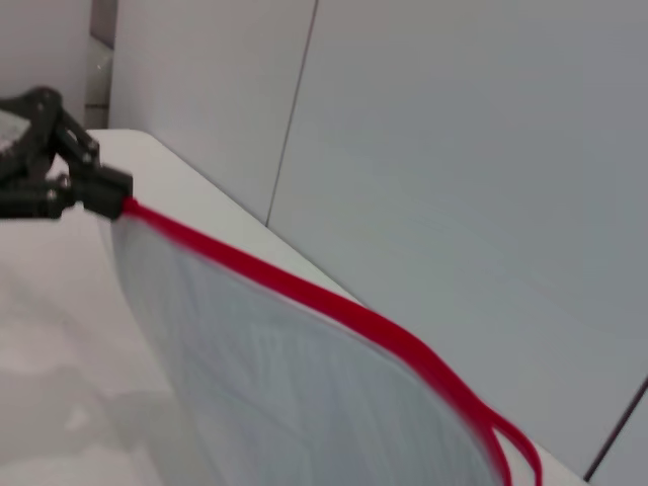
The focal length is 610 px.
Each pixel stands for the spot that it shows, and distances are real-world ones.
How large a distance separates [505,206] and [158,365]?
28.0cm

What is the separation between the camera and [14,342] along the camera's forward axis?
1.393ft

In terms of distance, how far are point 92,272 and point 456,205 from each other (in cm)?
30.5

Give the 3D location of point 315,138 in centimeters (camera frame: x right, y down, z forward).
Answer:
(-1.5, -10.2, 58.6)

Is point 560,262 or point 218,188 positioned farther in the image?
point 218,188

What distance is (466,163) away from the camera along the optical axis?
47.7cm

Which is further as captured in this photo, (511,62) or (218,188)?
(218,188)

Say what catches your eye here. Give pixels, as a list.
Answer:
- zipper (305, 289)

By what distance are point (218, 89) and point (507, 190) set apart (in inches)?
14.42

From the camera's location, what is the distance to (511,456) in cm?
45.4

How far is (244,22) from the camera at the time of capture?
0.627 m

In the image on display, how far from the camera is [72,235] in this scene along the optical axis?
1.822 ft

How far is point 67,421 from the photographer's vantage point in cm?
37.9

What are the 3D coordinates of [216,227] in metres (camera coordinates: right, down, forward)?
(-0.119, -0.018, 0.635)

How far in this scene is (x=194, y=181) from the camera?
2.355ft

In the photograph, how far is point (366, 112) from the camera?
0.536 m

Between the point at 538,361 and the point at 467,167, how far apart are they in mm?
157

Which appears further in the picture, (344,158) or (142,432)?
(344,158)
